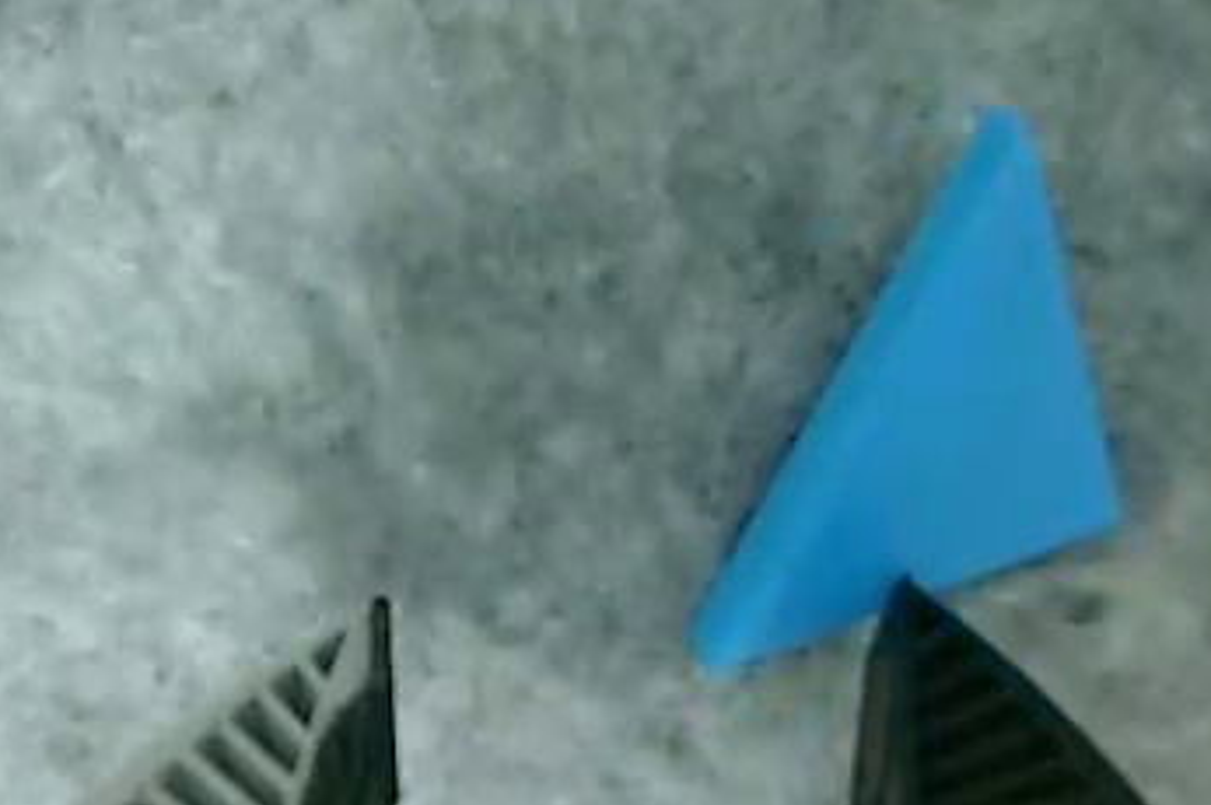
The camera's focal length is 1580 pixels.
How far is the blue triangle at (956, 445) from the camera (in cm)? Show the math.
Real span ≈ 2.5 cm
Edges: (836, 376), (1106, 531)
Apparent span = sqrt((1106 - 836)^2 + (531 - 376)^2) = 311 px
Distance from the camera = focal length * real span / apparent span = 1580 * 2.5 / 311 = 12.7 cm
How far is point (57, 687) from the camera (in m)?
0.13
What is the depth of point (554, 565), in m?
0.13
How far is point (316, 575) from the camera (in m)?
0.13
